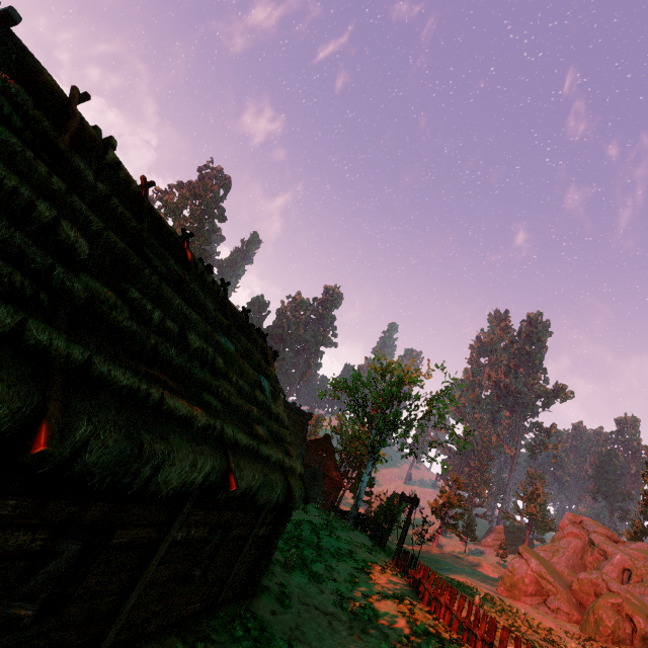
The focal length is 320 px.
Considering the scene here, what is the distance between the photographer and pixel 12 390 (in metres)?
3.14

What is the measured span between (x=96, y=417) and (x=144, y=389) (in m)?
0.90

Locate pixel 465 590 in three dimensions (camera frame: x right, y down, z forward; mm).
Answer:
(9523, 17987, 21844)

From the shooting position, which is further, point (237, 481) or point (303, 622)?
point (303, 622)

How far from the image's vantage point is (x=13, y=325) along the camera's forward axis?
3287 mm

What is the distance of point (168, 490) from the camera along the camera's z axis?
5375 millimetres

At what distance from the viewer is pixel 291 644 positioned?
29.3 ft

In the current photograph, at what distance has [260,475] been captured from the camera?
8.33 m

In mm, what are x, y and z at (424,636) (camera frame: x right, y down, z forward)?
(3326, 10311, 10695)

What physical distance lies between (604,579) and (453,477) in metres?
24.5

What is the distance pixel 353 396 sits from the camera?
32.1 metres

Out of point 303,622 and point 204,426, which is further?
point 303,622

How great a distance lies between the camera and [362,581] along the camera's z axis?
14.8 m

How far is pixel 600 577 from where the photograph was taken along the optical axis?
29.6 m

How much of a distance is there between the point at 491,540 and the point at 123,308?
87556 millimetres

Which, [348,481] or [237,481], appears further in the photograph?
[348,481]

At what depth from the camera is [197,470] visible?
586 centimetres

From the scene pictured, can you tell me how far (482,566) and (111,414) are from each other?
58429mm

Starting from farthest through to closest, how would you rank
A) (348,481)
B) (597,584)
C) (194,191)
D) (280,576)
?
1. (194,191)
2. (348,481)
3. (597,584)
4. (280,576)

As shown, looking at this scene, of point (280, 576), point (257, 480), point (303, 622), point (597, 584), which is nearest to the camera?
point (257, 480)

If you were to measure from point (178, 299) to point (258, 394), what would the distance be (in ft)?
14.3

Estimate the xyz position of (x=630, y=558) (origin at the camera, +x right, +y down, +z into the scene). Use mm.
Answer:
(33588, 25705, 35531)

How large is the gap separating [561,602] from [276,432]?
3600 cm
